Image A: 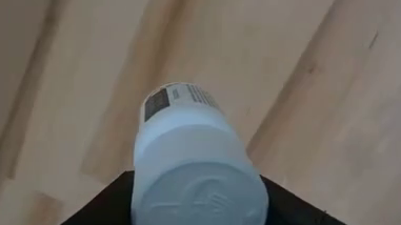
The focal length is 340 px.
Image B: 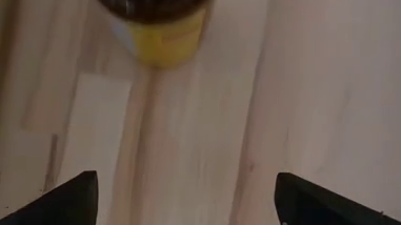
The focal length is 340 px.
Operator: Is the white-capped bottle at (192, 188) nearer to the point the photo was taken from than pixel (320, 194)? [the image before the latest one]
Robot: yes
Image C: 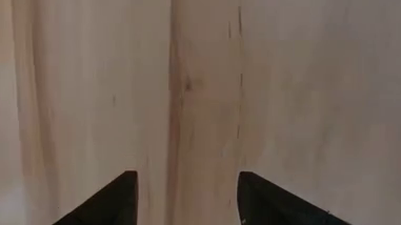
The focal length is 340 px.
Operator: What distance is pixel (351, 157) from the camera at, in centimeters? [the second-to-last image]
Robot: 27.4 cm
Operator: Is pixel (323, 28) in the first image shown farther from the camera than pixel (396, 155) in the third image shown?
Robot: yes
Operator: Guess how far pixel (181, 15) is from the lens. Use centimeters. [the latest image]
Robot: 16.0 cm
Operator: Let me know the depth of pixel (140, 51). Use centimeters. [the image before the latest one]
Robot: 22.3 cm
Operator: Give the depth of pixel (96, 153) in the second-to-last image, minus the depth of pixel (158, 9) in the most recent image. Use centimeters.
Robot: 9.3 cm
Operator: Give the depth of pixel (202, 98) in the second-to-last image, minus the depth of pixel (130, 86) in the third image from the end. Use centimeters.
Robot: 5.9 cm
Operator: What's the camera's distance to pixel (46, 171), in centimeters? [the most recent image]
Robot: 19.0 cm
